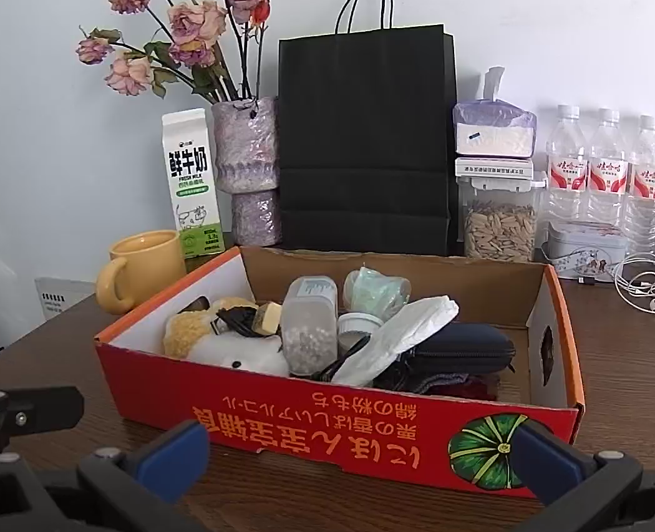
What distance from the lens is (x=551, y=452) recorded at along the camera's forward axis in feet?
0.312

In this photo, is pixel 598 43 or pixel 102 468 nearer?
pixel 102 468

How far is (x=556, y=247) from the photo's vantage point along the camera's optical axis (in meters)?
0.546

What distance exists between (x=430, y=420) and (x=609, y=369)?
22.6 cm

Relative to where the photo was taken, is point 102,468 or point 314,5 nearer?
point 102,468

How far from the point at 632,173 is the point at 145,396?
0.656 metres

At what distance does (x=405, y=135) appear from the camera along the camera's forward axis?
600 mm

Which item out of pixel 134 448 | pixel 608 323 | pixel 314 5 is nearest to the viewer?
pixel 134 448

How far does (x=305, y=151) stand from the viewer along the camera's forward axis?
2.205 ft

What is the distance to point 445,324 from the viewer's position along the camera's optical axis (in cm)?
27.8

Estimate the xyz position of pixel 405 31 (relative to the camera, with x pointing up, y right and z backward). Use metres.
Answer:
(0.315, 0.098, -0.556)

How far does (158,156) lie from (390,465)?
83.9 cm

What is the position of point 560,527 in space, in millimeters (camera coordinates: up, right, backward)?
(-39, 35, -56)

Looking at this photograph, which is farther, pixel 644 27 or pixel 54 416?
pixel 644 27

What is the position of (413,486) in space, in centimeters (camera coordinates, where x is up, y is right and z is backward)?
(-13.2, 5.1, -25.4)

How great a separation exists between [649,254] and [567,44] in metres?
0.334

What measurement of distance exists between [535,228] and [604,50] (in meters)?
0.304

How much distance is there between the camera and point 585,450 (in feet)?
0.859

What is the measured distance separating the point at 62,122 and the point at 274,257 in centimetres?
87.3

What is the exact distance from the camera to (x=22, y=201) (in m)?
1.162

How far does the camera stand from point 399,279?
42.6 centimetres

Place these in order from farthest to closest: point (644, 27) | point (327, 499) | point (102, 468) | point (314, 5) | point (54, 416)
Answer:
1. point (314, 5)
2. point (644, 27)
3. point (327, 499)
4. point (54, 416)
5. point (102, 468)

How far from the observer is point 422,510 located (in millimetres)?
235
